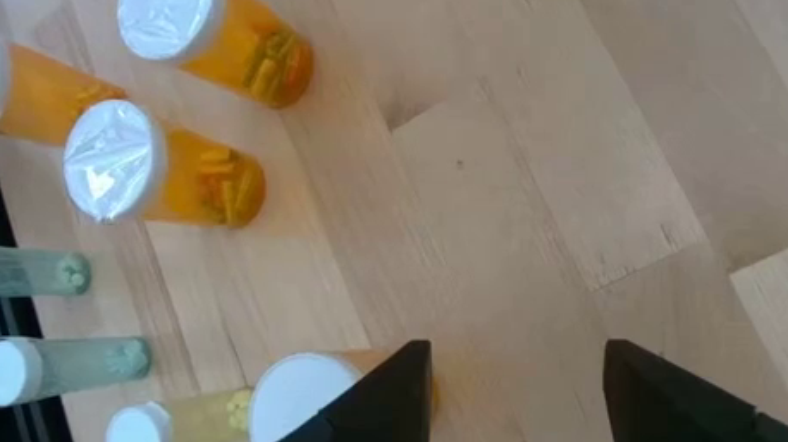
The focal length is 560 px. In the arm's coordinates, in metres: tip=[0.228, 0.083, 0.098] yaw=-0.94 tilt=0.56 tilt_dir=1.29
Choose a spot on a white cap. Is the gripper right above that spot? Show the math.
White cap: at (171, 9)
Going straight down, the gripper lands at: (604, 345)
Gap right in the picture ≈ -0.138 m
Gap up in the picture ≈ 0.118 m
Picture right, in the arm's axes = (cos(yaw), sin(yaw)) = (cos(-0.94), sin(-0.94)) = (0.590, -0.808)
Picture up, in the arm's axes = (-sin(yaw), cos(yaw)) = (0.808, 0.590)
Move = gap right * picture right + gap up * picture up = -0.138 * (0.590, -0.808) + 0.118 * (0.808, 0.590) = (0.014, 0.181) m
Target = tip + move = (0.228, 0.083) + (0.014, 0.181) = (0.242, 0.264) m
Distance to move = sqrt(0.014^2 + 0.181^2) = 0.182 m
Lined up (within 0.02 m)? 0.182 >= 0.02, so no
